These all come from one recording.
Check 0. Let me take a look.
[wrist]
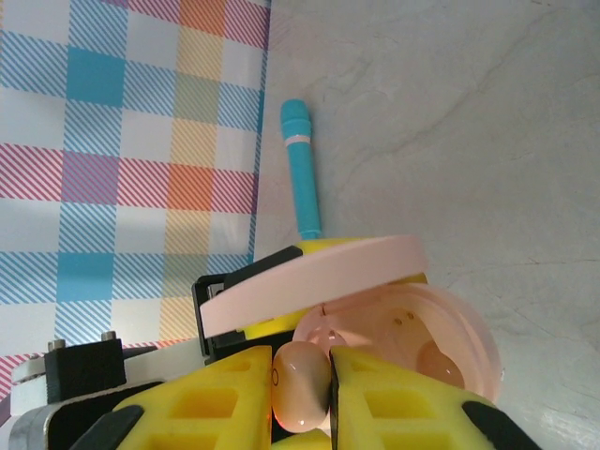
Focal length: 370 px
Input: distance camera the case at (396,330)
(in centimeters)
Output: Roughly 9.2 centimetres
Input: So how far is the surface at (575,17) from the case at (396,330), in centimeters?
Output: Roughly 28.4 centimetres
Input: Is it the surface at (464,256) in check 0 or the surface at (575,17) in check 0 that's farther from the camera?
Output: The surface at (464,256) in check 0
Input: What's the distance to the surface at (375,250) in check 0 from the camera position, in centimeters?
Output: Roughly 6.8 centimetres
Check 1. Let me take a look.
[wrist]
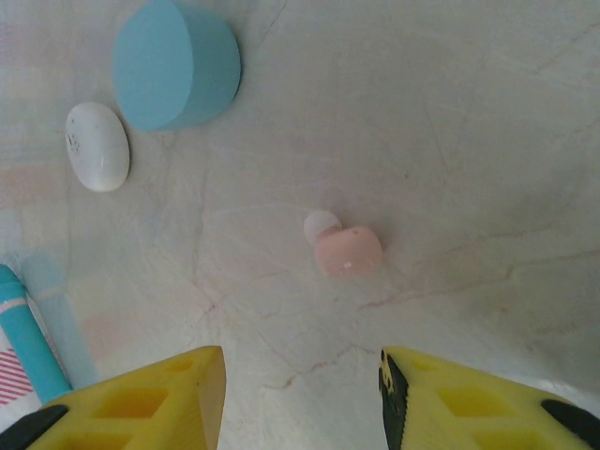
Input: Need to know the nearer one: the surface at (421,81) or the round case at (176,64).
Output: The surface at (421,81)
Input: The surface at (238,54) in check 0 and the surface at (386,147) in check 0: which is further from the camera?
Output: The surface at (238,54) in check 0
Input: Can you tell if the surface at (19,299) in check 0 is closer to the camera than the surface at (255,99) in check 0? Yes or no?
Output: Yes
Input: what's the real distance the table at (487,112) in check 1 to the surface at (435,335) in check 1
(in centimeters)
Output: Roughly 6.3 centimetres
